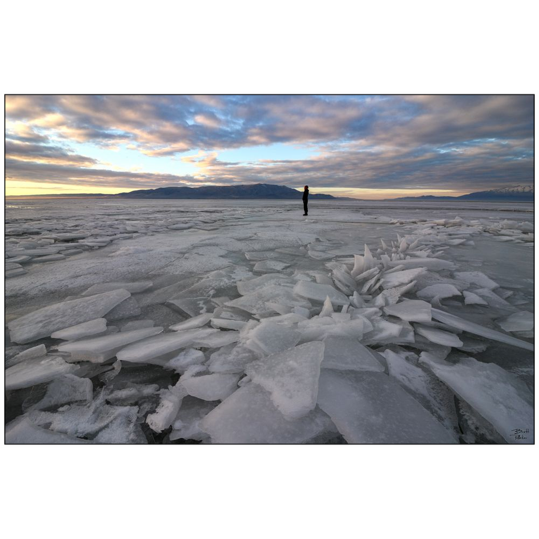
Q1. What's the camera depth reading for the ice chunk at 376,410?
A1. It's 1.30 meters away.

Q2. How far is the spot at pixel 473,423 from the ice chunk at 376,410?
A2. Looks like 0.40 meters.

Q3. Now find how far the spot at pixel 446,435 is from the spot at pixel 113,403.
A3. It comes to 1.41 meters.

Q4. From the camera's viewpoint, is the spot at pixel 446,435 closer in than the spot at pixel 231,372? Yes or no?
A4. Yes

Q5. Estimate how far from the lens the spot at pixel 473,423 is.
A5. 1.31 meters, roughly.

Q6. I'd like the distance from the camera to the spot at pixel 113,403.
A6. 1.38 meters.

